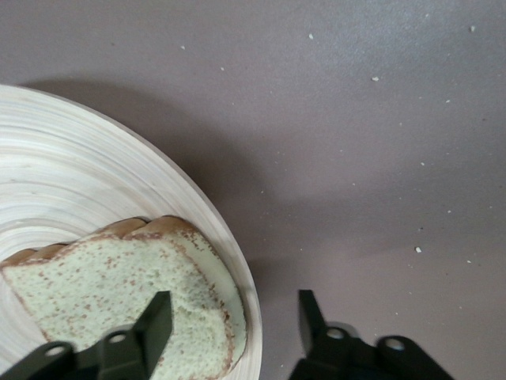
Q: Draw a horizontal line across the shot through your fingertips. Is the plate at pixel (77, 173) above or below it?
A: The plate at pixel (77, 173) appears above the fingertips in the shot.
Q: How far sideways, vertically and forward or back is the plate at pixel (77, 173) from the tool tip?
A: Roughly 3.9 inches left, 2.7 inches up and 1.3 inches forward.
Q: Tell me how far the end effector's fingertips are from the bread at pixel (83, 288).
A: approx 4.1 inches
